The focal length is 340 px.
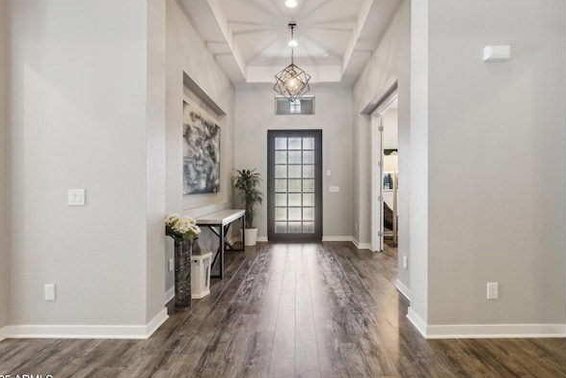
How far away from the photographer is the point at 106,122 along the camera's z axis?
2508mm

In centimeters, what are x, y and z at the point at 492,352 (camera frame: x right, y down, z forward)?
(137, 107, 216)

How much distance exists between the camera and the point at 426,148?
2.44 meters

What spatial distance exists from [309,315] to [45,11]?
121 inches

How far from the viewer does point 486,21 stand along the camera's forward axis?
2.43m

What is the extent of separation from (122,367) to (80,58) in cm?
215

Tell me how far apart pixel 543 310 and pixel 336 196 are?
173 inches

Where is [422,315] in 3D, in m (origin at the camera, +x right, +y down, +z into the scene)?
(1.05, 0.95, 2.49)

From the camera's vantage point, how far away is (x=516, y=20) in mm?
2424

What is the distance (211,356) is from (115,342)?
2.49 feet

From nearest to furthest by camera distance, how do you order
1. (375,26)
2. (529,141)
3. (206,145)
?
(529,141) < (375,26) < (206,145)

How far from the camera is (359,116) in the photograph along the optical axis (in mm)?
5862

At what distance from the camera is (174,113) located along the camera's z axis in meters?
3.43

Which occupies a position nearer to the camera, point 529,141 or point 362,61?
point 529,141

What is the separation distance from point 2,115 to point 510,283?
3850 mm

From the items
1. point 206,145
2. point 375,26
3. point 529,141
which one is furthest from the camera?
point 206,145

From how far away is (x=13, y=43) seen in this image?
252 cm

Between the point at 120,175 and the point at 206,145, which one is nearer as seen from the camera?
the point at 120,175

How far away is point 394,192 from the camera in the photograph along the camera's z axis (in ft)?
21.4

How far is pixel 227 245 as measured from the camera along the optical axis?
5.76m

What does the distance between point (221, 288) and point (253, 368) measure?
66.0 inches

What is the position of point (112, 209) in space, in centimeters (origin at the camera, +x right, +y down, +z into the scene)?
(-124, 15, 250)

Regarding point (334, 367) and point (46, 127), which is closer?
point (334, 367)
